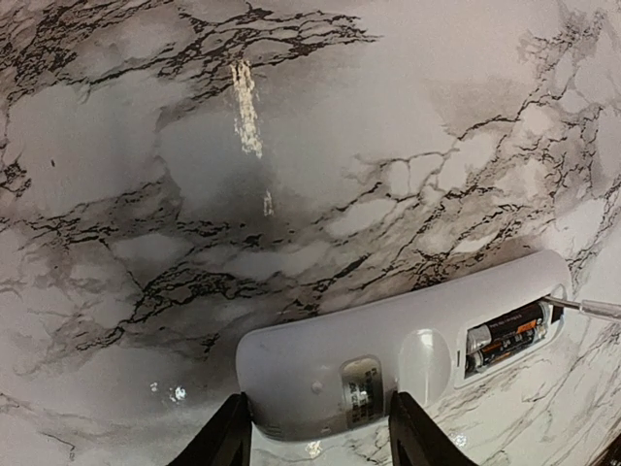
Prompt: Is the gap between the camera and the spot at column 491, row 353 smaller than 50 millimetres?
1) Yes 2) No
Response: 2

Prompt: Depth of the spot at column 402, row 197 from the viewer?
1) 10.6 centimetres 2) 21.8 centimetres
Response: 1

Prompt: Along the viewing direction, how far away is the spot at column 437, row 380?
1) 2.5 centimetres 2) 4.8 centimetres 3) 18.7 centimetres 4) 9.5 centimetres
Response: 4

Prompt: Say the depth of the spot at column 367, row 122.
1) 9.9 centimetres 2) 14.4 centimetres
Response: 1

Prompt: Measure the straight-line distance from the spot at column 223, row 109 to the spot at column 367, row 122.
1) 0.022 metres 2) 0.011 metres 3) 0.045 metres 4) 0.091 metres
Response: 3

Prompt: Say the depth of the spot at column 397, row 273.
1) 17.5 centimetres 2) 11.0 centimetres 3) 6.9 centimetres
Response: 2

